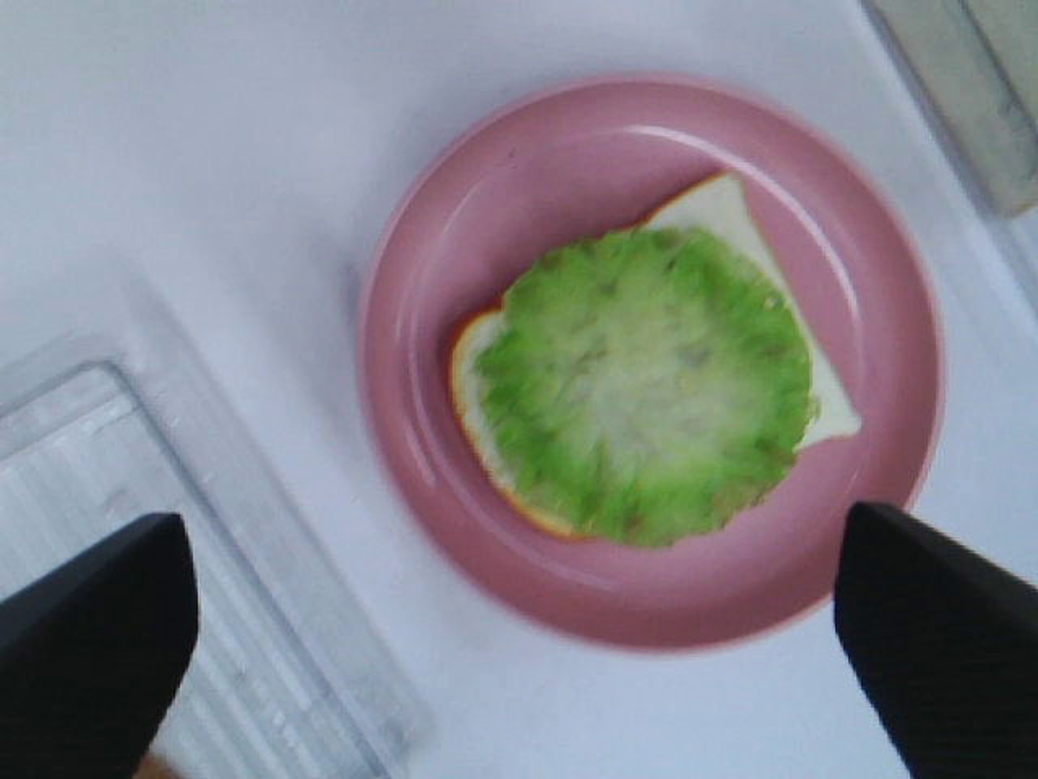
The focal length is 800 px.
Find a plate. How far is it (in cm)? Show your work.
Pixel: (571, 163)
Edge pixels: (462, 570), (833, 148)
Apparent span = √((833 − 462)² + (570 − 148)²) = 562 px
Actual span ≈ 19.7 cm
Distance = focal length × actual span ÷ apparent span = 800 × 19.7 ÷ 562 = 28.0 cm
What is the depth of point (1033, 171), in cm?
28.2
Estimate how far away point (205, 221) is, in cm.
29.4
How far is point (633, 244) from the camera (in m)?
0.28
